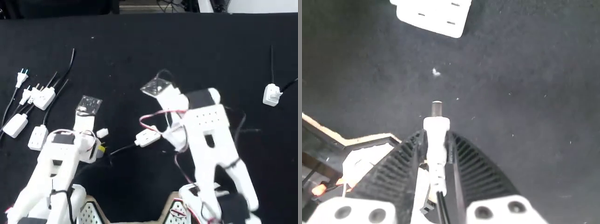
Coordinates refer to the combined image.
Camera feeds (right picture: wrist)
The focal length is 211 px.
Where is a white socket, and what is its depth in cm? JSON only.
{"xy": [433, 14], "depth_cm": 15.8}
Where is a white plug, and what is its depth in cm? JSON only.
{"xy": [436, 122], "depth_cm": 13.0}
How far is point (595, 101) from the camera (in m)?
0.189
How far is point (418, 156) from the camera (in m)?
0.112
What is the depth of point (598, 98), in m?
0.187
